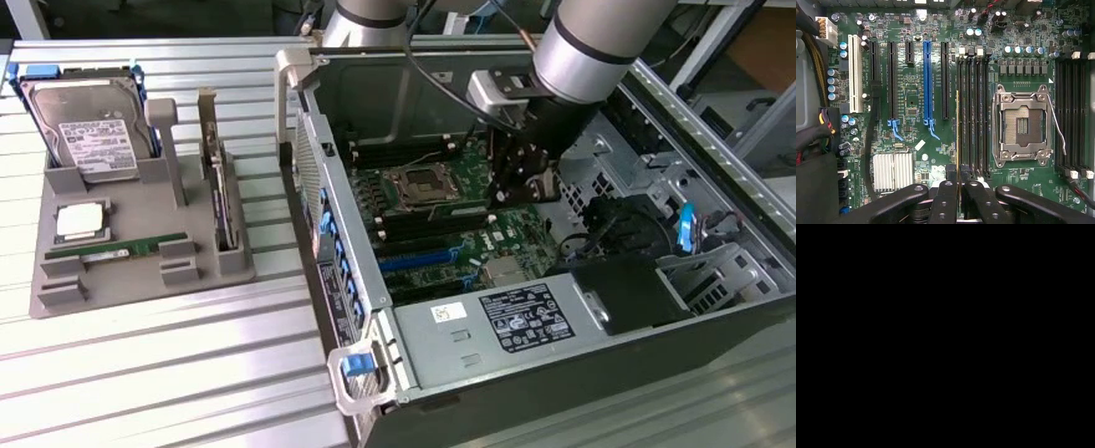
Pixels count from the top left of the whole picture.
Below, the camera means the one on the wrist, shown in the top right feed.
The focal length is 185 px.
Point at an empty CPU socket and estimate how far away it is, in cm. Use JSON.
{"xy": [1022, 123], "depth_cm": 22.7}
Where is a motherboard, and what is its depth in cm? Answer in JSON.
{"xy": [913, 83], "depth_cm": 21.9}
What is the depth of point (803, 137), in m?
0.15
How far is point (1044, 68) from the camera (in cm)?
22.2
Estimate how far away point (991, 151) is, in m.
0.23
